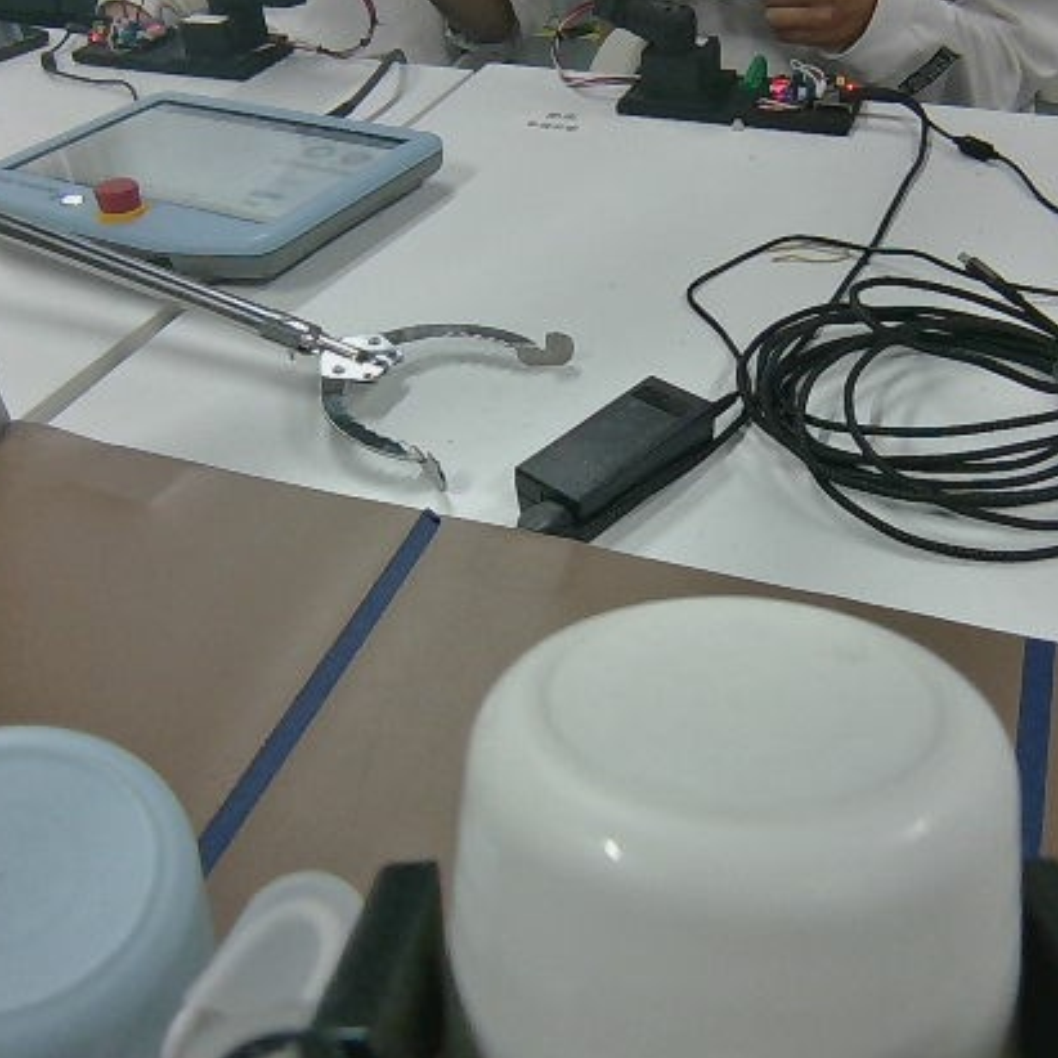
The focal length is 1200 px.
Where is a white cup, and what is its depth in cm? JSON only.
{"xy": [737, 866], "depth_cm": 10.3}
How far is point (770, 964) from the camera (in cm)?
10.4
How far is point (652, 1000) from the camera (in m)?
0.106
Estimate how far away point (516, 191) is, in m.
0.903
